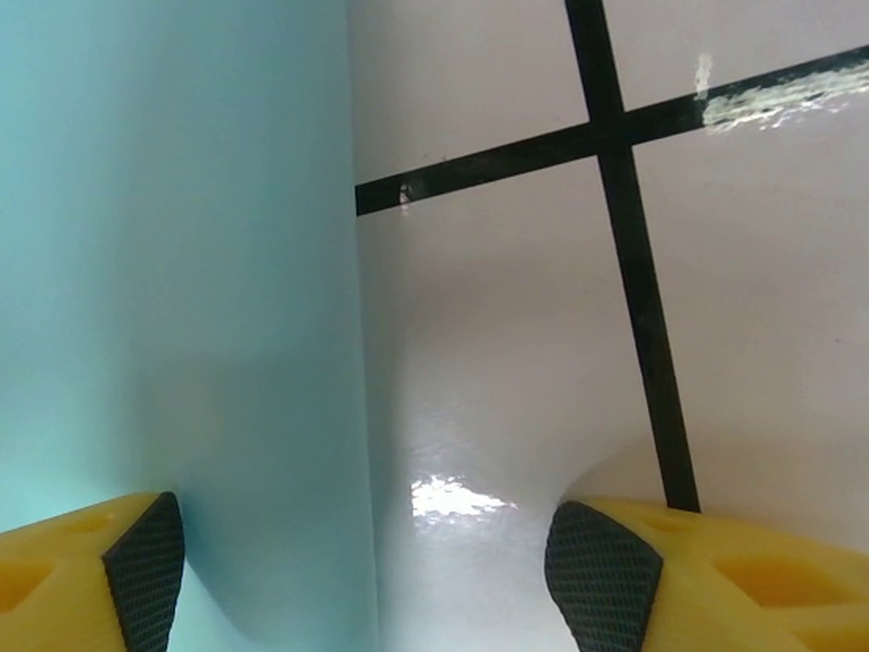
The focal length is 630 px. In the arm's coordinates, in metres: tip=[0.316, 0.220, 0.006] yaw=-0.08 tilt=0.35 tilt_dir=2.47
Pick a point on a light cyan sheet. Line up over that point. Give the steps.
Light cyan sheet: at (106, 106)
Going straight down, the gripper lands at: (377, 521)
Error right in the picture ≈ -0.037 m
Error up in the picture ≈ 0.060 m
Picture right, in the arm's axes = (cos(yaw), sin(yaw)) = (cos(-0.08), sin(-0.08)) = (0.997, -0.080)
Picture up, in the arm's axes = (-sin(yaw), cos(yaw)) = (0.080, 0.997)
Move = error right · picture right + error up · picture up = -0.037 · (0.997, -0.080) + 0.060 · (0.080, 0.997) = (-0.032, 0.063) m
Goal = tip + move = (0.316, 0.220) + (-0.032, 0.063) = (0.284, 0.283) m
Distance to move = √((-0.032)² + 0.063²) = 0.071 m
Already lined up (within 0.02 m)? 0.071 ≥ 0.02, so no
